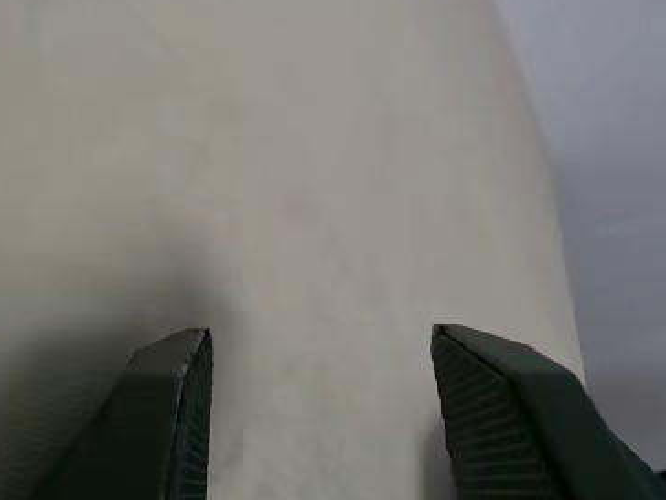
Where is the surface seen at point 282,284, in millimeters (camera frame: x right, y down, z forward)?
(-10, 7, 146)

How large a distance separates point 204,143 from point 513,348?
67mm

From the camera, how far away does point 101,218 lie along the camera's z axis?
9.7 cm

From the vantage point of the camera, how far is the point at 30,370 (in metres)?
0.08

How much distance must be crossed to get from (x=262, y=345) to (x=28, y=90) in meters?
0.06

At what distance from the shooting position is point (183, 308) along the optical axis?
11.4cm

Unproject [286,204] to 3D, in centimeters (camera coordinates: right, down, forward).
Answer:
(-1.0, -1.0, 15.7)

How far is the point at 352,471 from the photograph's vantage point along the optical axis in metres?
0.16

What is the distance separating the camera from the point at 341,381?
165mm

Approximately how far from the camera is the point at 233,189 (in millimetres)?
135

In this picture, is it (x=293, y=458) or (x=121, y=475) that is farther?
(x=293, y=458)

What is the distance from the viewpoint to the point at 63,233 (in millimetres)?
89

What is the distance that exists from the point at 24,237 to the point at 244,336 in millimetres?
52

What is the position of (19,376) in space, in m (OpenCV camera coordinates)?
(-0.036, 0.014, 0.078)

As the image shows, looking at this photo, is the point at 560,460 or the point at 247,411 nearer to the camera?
the point at 560,460

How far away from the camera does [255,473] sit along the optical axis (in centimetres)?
12.0

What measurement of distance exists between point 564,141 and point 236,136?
79.6cm

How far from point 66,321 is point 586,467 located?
6.1 cm

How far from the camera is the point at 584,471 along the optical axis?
0.07 metres

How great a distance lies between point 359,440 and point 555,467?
104 millimetres

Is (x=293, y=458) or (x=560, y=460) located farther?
(x=293, y=458)
